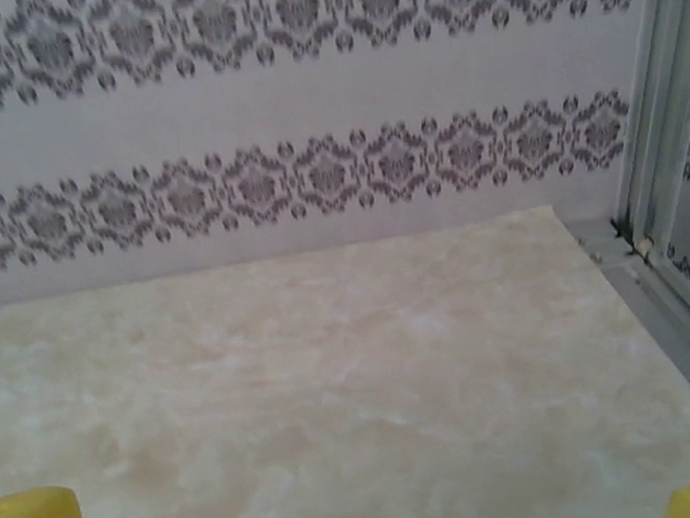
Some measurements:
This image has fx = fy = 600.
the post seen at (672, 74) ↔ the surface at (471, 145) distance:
15.7 cm
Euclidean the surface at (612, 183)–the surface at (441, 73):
18.9 cm
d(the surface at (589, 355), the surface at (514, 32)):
24.0 cm
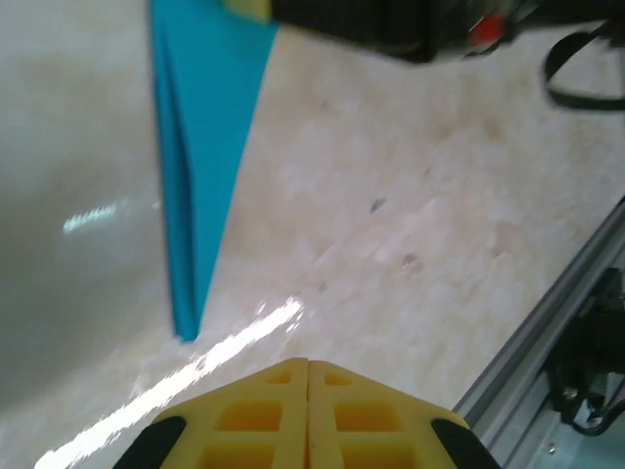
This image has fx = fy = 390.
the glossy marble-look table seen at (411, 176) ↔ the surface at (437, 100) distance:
5.6 cm
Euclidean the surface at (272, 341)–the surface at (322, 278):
3.6 cm
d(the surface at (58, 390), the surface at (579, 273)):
44.2 cm
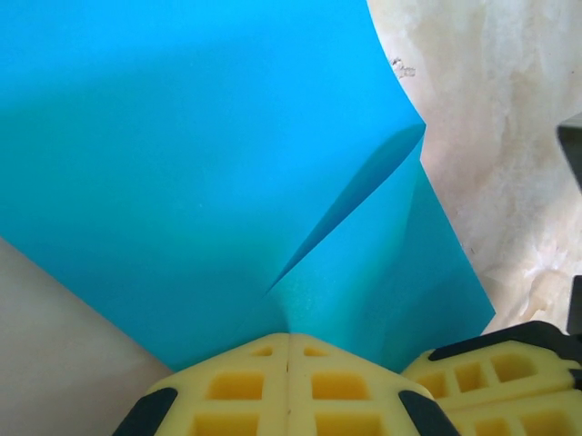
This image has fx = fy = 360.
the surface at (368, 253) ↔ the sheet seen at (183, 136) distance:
6.5 cm
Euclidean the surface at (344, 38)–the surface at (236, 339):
8.1 cm
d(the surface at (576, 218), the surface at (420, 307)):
15.8 cm
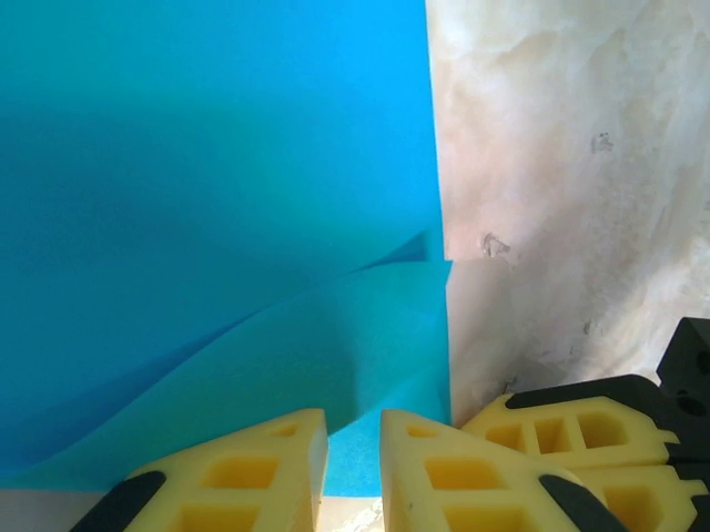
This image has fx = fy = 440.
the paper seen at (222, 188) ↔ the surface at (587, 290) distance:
14.1 cm
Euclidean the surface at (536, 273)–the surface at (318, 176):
8.5 cm
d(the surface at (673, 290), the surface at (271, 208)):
23.4 cm
